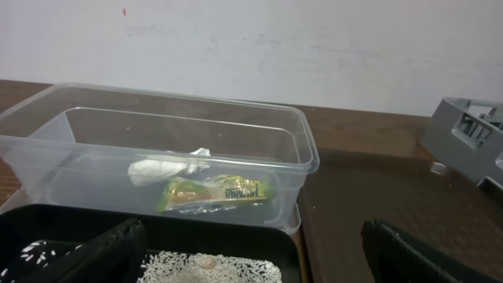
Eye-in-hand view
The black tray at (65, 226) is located 0.238 meters from the end effector's fingertips.
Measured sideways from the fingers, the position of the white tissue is 0.102 meters left.
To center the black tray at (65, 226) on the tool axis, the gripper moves 0.180 meters left and 0.108 meters down.
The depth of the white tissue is 0.250 meters.
